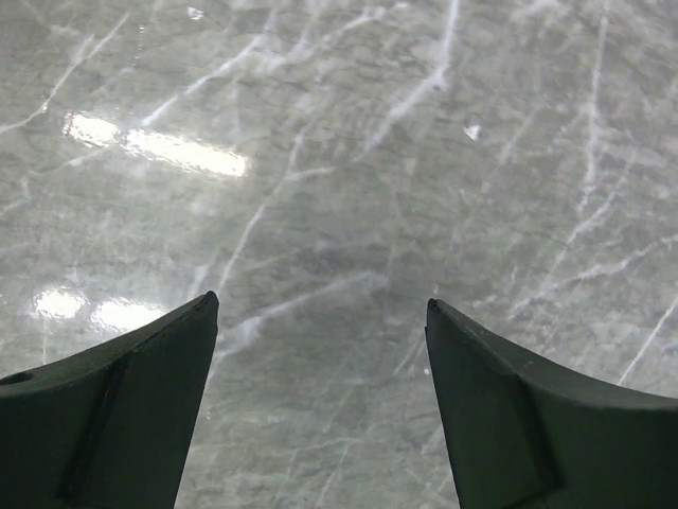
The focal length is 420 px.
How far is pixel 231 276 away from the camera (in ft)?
0.807

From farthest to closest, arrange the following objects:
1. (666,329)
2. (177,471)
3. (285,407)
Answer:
(666,329), (285,407), (177,471)

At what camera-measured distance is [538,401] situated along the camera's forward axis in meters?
0.067

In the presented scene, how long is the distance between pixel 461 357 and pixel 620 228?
0.845 feet

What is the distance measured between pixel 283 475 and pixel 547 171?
26.7 cm

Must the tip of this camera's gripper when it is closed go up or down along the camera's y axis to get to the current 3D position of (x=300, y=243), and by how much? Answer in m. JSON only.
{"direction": "up", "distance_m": 0.026}

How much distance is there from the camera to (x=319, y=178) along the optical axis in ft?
0.817

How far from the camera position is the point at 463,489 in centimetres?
10.7

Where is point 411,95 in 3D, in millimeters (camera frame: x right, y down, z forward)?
(45, -99, 254)

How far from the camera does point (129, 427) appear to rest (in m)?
0.089

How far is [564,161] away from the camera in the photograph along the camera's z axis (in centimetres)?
27.9

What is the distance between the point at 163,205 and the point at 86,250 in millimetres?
49

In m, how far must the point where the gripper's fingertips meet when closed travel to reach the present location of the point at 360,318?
0.119

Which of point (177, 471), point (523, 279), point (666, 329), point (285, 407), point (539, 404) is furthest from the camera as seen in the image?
point (666, 329)

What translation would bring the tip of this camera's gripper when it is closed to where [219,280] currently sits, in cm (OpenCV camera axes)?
(-6.4, -0.4, 9.6)

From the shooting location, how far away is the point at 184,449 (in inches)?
4.62

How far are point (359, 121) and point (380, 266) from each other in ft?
0.295

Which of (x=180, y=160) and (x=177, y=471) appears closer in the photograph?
(x=177, y=471)

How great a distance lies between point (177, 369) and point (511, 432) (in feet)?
0.278

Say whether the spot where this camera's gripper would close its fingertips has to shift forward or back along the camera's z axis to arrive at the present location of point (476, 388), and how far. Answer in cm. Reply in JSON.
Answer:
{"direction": "back", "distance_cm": 5.3}

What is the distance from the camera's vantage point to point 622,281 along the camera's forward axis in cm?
30.1

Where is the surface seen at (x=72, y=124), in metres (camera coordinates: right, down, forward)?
(-0.142, -0.071, 0.220)

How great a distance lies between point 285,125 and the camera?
24.1 centimetres

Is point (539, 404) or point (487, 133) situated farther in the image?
point (487, 133)

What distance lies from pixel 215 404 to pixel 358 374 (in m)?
0.091

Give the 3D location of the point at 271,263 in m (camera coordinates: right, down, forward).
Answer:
(-0.039, 0.004, 0.250)

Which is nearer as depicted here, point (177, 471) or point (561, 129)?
point (177, 471)
